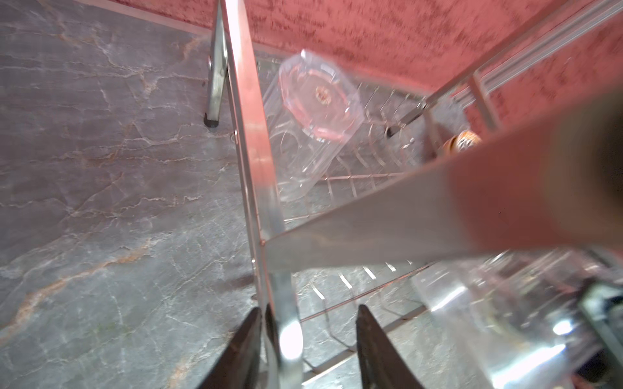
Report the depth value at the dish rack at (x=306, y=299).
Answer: Maybe 0.250 m.
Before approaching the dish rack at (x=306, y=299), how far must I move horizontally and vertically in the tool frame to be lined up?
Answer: Move 0.001 m left and 0.125 m down.
